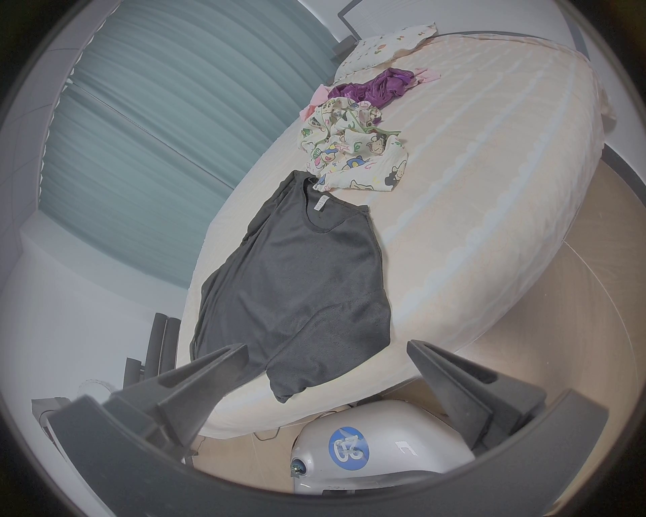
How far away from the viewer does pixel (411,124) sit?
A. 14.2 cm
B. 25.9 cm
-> B.
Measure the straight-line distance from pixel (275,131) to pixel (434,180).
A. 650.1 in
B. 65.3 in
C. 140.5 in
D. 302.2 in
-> B.
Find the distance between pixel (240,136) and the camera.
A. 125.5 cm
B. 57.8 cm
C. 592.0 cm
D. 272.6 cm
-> A.
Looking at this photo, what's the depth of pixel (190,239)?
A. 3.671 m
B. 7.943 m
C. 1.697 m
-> C.
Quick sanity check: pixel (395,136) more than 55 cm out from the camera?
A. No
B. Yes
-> A.
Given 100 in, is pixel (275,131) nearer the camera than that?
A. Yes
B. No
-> A.
